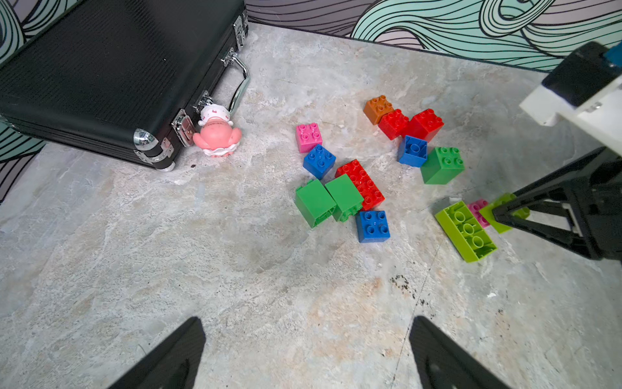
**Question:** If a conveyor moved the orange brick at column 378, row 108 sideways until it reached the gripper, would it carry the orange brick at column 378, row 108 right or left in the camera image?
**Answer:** Left

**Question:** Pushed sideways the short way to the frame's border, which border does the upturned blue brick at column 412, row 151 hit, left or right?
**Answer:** Right

